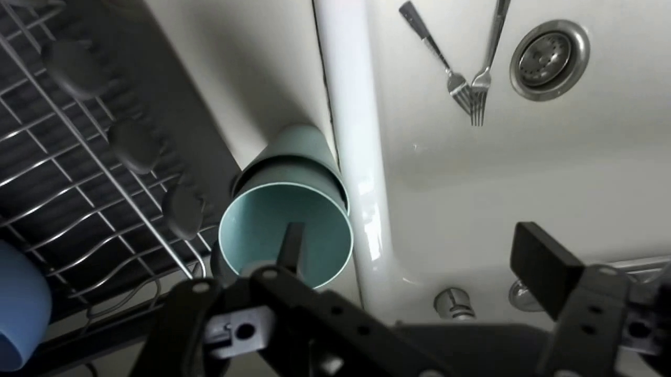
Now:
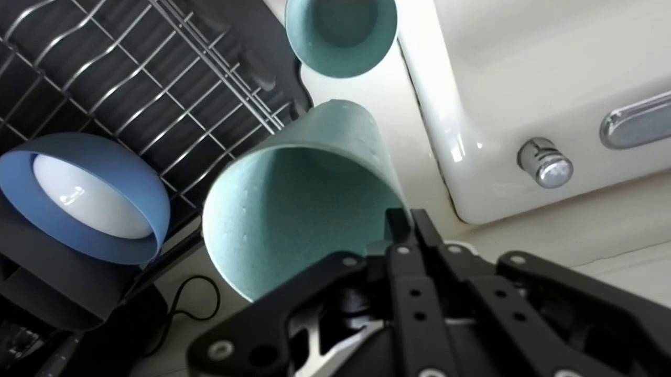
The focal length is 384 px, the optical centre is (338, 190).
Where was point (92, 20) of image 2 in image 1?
[0, 99]
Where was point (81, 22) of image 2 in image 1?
out of view
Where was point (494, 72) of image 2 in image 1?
[429, 198]
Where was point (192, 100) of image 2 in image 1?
[106, 196]
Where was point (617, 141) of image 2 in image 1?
[523, 306]
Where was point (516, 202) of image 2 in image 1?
hidden
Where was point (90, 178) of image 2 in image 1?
out of view
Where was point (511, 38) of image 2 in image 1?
[449, 170]
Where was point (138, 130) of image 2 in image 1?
[32, 217]
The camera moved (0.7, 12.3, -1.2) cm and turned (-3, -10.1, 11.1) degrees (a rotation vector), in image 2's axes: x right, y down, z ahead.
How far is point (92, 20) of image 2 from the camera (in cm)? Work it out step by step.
In image 1: (0, 99)
Lens distortion: small
Without the rotation = (0, 99) rotated by (3, 10.1, -11.1) degrees = (91, 144)
Disparity in y = 144 − 20 = 124 px
Pixels from centre = 144 − 190 = -46 px
Depth = (focal length × move down − pixels from centre × move ahead) / disparity = (384 × 12.3 − (-46) × (-1.2)) / 124 = (4723.2 − 55.2) / 124 = 4668 / 124 = 37.6 cm
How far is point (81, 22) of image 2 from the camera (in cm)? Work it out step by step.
In image 1: out of view, so can't triangulate
Depth by eye ≈ 37.9 cm
